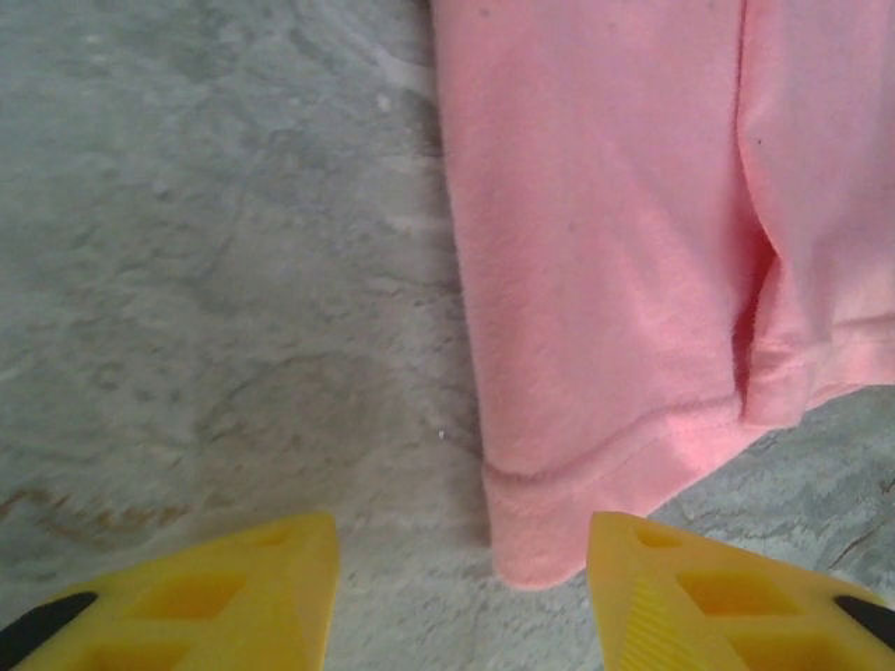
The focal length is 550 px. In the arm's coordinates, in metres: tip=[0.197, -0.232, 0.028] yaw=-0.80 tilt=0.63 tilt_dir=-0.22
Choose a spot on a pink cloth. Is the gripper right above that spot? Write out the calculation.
Pink cloth: pixel (673, 167)
Going straight down, the gripper lands at: (420, 509)
Gap right in the image ~ 0.059 m
Gap up in the image ~ 0.068 m
Image right, in the arm's axes = (cos(yaw), sin(yaw)) = (cos(-0.80), sin(-0.80)) = (0.697, -0.717)
Image up, in the arm's axes = (-sin(yaw), cos(yaw)) = (0.717, 0.697)
Move = gap right * image right + gap up * image up = 0.059 * (0.697, -0.717) + 0.068 * (0.717, 0.697) = (0.090, 0.005) m
New position = tip + move = (0.197, -0.232) + (0.090, 0.005) = (0.287, -0.227) m
Distance to move = sqrt(0.090**2 + 0.005**2) = 0.090 m
Lined up (within 0.02 m)? 0.090 >= 0.02, so no
